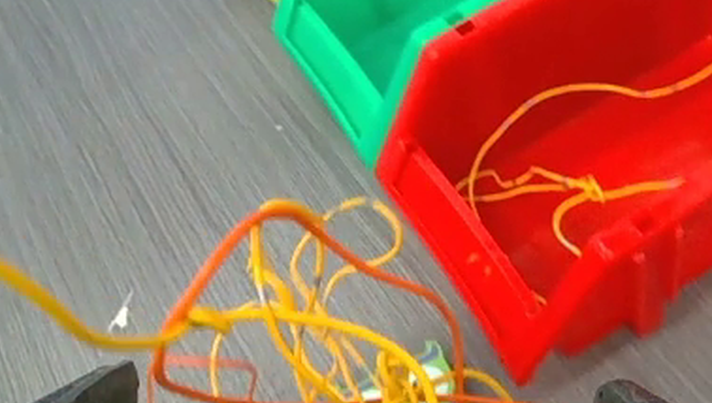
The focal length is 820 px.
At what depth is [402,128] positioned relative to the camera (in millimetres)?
341

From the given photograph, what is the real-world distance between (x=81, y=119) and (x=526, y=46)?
0.918 ft

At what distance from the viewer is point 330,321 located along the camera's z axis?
32.4cm

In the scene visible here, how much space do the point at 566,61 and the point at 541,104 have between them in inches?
0.86

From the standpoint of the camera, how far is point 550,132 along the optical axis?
38.0cm

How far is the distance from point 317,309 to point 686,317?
0.16 m

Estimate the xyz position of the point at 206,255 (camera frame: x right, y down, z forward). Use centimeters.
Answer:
(-7.4, 2.7, 40.4)

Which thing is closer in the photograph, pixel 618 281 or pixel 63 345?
pixel 618 281

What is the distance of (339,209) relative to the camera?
39.4cm

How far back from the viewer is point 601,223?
345mm

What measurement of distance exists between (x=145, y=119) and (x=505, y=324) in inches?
10.68

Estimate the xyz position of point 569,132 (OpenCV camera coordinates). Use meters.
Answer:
(0.098, -0.031, 0.377)

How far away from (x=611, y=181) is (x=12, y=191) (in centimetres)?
33.3

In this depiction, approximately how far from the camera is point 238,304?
38.3cm

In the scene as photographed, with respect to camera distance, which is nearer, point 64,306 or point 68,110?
point 64,306

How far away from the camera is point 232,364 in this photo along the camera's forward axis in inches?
14.23

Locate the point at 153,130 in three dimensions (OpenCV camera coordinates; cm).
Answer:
(-11.4, -3.9, 47.0)

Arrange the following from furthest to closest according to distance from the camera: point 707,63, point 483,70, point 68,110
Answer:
point 68,110
point 707,63
point 483,70

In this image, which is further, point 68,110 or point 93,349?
point 68,110

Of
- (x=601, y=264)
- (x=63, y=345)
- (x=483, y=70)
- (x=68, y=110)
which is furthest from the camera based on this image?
(x=68, y=110)

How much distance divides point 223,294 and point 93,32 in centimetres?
24.2

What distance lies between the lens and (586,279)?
25.7 cm

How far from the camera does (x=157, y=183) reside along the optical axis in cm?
44.4
